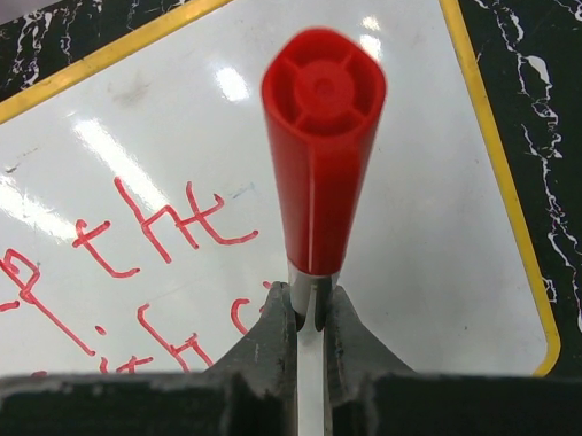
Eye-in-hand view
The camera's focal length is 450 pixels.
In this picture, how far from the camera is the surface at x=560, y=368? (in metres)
0.224m

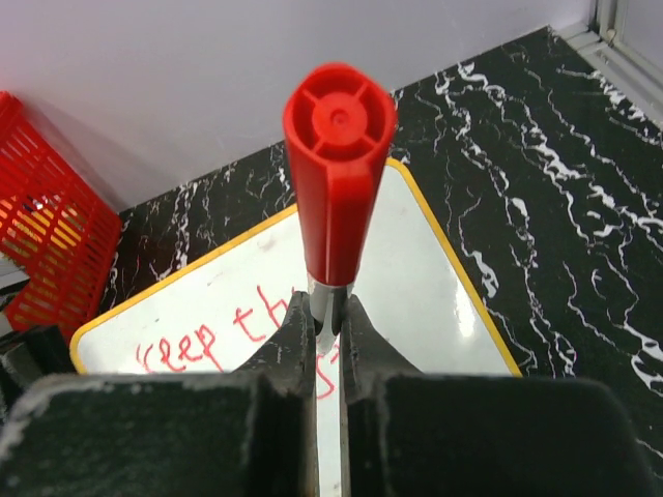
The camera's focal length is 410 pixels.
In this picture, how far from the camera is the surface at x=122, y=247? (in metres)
0.652m

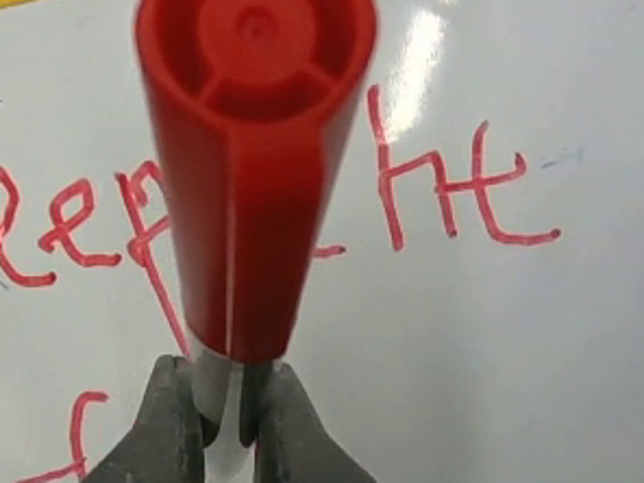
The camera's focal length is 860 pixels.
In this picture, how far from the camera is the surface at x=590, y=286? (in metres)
0.209m

